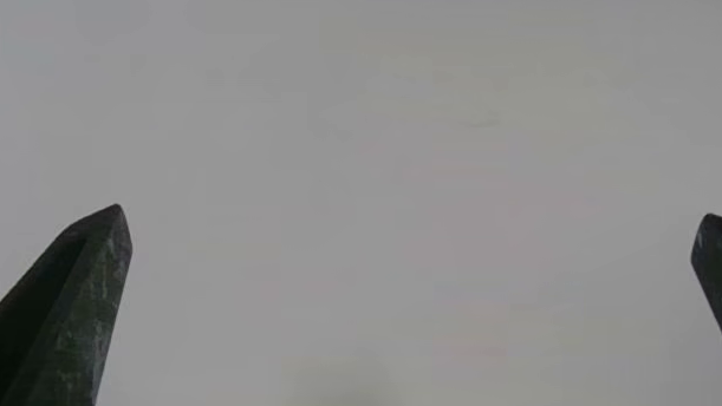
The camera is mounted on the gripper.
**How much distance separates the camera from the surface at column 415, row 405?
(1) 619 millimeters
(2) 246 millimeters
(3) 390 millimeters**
2

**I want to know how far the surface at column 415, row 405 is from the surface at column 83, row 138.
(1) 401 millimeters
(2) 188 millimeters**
2

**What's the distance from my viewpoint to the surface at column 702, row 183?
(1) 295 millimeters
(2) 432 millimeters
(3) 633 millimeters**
1

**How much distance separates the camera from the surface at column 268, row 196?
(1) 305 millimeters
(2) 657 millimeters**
1

